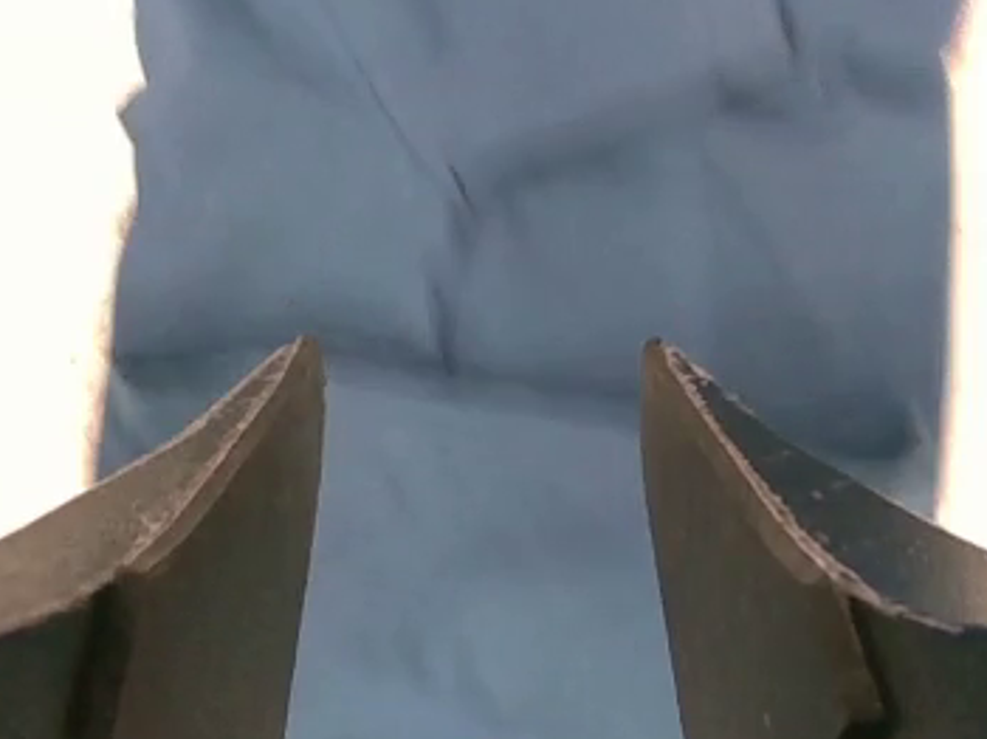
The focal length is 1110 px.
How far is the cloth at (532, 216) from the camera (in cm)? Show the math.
True span ≈ 23.1 cm
Opposite edges: (137, 215), (949, 218)
Span in pixels = √((949 − 137)² + (218 − 215)²) = 812 px
Depth = focal length × true span ÷ span in pixels = 1110 × 23.1 ÷ 812 = 31.6 cm
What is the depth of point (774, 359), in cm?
29.0
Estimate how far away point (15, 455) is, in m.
0.332
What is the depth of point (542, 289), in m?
0.307
